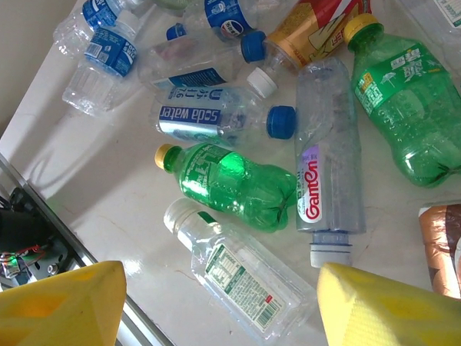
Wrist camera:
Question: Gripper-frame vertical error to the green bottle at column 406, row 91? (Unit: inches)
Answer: 1 in up

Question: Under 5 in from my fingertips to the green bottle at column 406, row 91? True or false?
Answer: false

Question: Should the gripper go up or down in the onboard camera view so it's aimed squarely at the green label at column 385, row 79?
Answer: up

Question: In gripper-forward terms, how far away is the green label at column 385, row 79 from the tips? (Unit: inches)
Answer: 7 in

